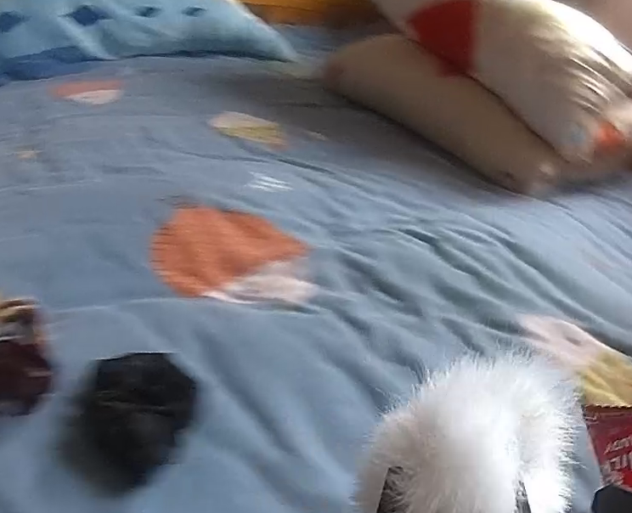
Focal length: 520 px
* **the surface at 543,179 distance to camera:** 72 cm.
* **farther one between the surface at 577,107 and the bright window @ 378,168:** No bright window in view.
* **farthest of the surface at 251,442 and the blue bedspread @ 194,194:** The blue bedspread @ 194,194.
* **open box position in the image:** Open box not found.
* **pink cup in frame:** False.
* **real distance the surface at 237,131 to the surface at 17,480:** 62 cm.
